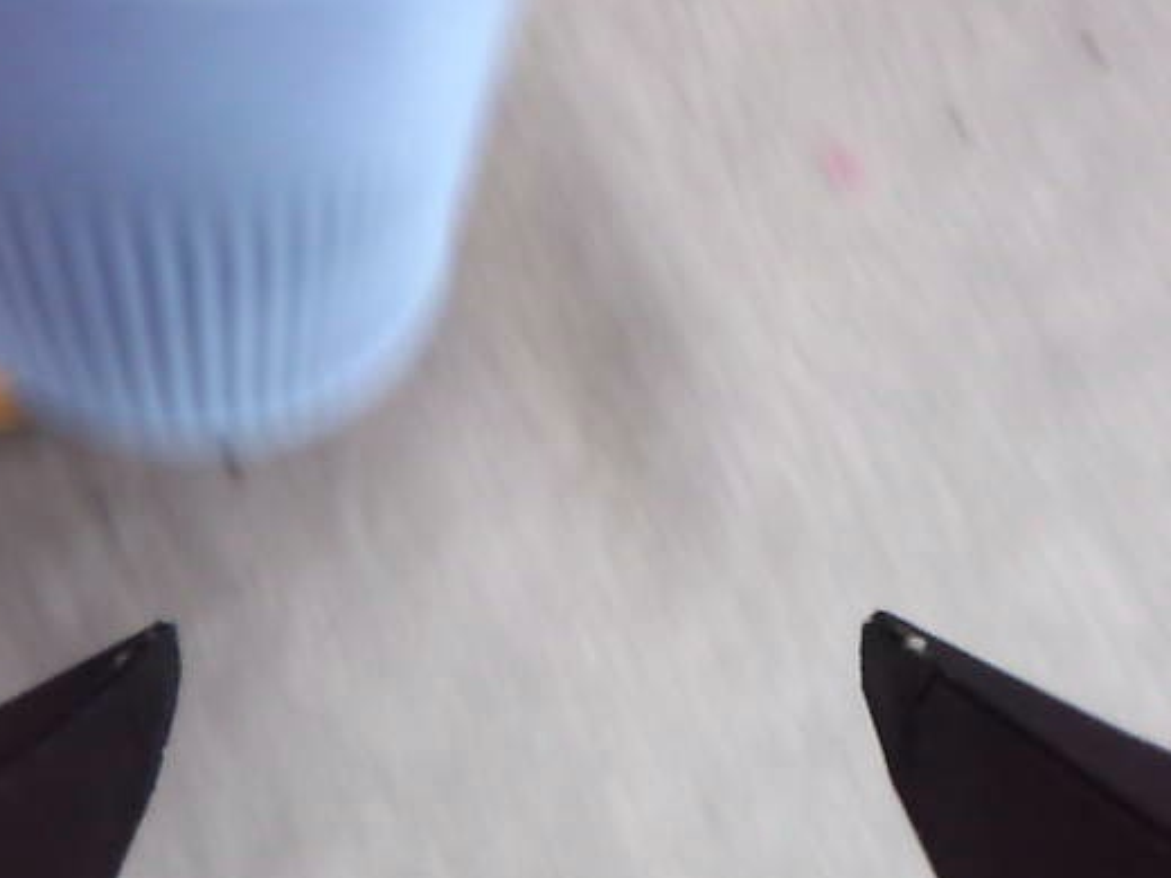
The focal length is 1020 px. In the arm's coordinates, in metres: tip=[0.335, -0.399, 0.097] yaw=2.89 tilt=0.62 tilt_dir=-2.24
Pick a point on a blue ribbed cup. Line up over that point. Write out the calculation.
Blue ribbed cup: pixel (172, 138)
Where the gripper would land: (408, 653)
Offset right in the image ≈ -0.044 m
Offset up in the image ≈ 0.047 m
Image right, in the arm's axes = (cos(yaw), sin(yaw)) = (cos(2.89), sin(2.89)) = (-0.969, 0.249)
Image up, in the arm's axes = (-sin(yaw), cos(yaw)) = (-0.249, -0.969)
Move = offset right · image right + offset up · image up = -0.044 · (-0.969, 0.249) + 0.047 · (-0.249, -0.969) = (0.031, -0.056) m
Goal = tip + move = (0.335, -0.399) + (0.031, -0.056) = (0.366, -0.455) m
Distance to move = √(0.031² + (-0.056)²) = 0.064 m
Lined up before moving (within 0.02 m)? 0.064 ≥ 0.02, so no
